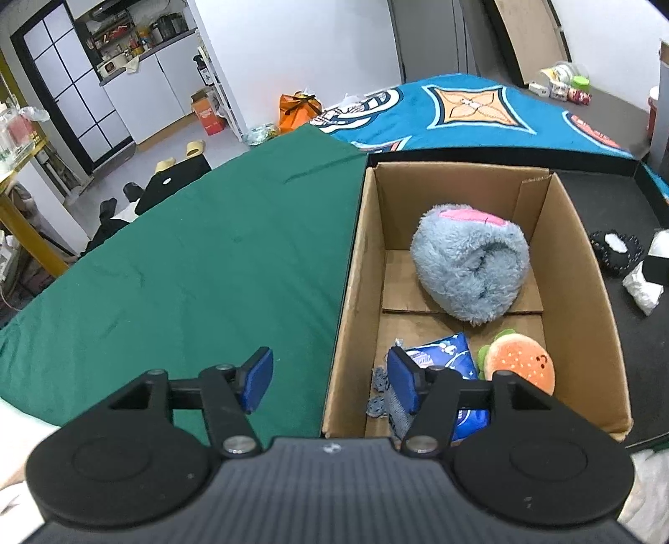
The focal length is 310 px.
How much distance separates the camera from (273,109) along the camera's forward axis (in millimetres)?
1318

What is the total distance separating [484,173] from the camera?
210mm

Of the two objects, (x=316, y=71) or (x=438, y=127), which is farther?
(x=316, y=71)

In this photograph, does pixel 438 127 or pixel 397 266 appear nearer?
pixel 397 266

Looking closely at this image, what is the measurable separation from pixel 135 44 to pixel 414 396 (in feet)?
9.985

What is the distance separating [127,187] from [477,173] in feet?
6.385

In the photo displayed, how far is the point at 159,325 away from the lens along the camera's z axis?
1.102 ft

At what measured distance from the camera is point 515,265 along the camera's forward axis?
0.189 meters

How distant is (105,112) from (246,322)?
311.0 cm

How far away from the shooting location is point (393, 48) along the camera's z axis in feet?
4.354

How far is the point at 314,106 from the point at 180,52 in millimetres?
1546

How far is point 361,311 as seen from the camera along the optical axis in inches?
7.03

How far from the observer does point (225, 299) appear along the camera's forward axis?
1.095 feet

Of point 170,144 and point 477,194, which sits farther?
point 170,144

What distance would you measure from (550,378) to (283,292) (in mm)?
255

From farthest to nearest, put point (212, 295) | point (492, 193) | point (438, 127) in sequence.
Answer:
point (438, 127) → point (212, 295) → point (492, 193)

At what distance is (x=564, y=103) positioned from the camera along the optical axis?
487 mm

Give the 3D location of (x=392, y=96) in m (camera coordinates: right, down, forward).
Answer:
(0.126, -0.364, 0.540)

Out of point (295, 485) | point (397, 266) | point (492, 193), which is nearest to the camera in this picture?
point (295, 485)

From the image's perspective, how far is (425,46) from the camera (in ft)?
3.804

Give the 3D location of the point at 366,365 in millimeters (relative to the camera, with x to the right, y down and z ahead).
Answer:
(23, 57, 195)

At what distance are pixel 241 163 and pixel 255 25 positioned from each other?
1.046m

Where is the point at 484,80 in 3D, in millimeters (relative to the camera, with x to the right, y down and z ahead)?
(337, -429, 516)
